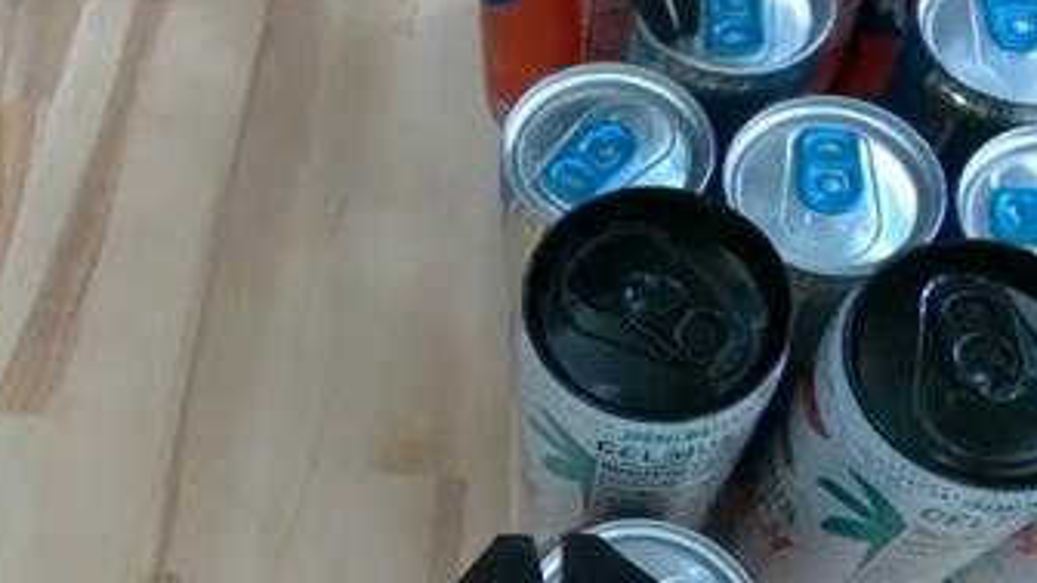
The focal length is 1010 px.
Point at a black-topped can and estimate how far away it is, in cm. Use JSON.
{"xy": [652, 294], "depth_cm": 20.7}
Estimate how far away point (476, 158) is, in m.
0.471
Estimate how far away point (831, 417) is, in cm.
20.2
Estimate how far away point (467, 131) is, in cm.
47.8
